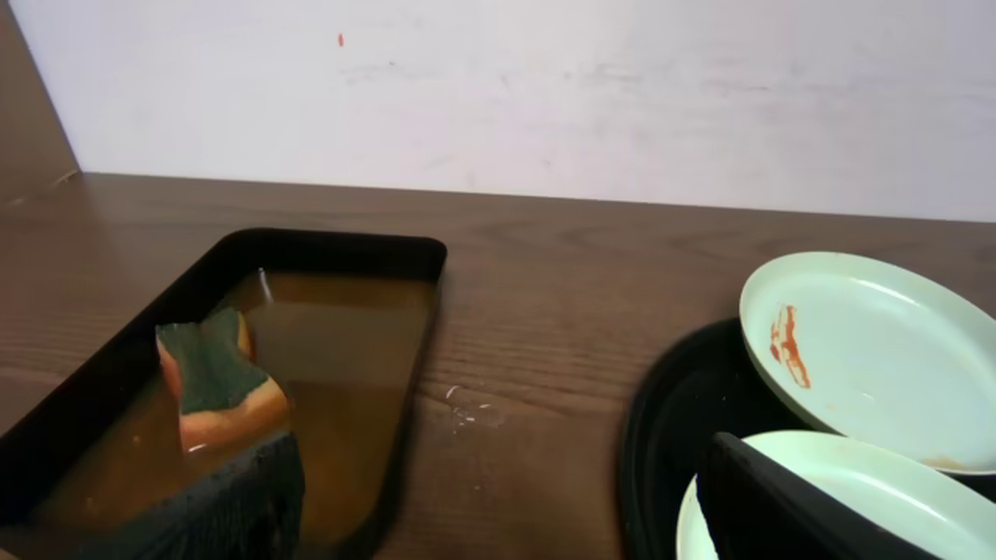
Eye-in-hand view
the back mint plate seen at (880,350) side-to-side offset from the fingertips = right: 10.5in
finger-to-tray seen at (685,406) gap = 10.4in
the back mint plate seen at (880,350) depth along approach from the fingertips = 8.9in
